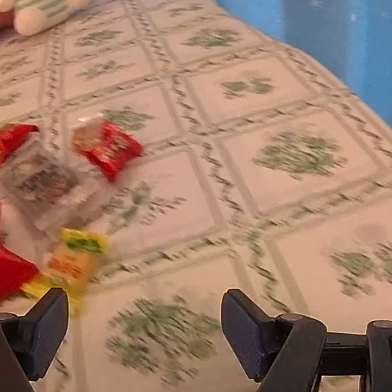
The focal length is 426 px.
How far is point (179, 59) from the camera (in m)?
0.35
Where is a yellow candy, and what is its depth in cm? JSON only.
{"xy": [71, 263], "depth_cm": 20.9}
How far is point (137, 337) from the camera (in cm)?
18.2
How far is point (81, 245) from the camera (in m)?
0.22
